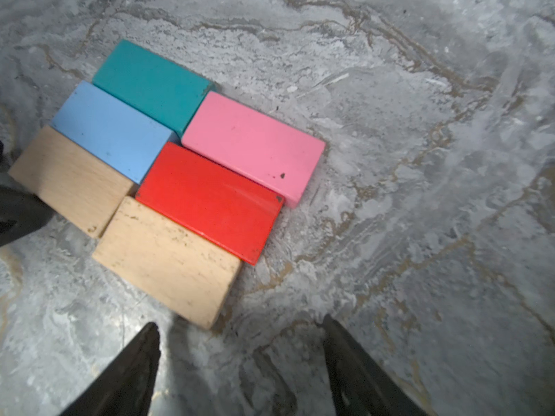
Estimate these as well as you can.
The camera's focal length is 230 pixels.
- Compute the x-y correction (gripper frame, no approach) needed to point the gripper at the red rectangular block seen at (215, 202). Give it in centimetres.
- Left 1.3 cm; up 4.4 cm.
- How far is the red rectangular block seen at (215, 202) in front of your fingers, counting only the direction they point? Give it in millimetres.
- 26 mm.
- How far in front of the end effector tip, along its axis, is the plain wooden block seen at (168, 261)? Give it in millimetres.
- 13 mm.
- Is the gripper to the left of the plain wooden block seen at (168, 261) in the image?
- No.
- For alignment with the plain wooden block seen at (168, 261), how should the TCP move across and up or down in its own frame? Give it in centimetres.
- Left 3.1 cm; up 2.5 cm.
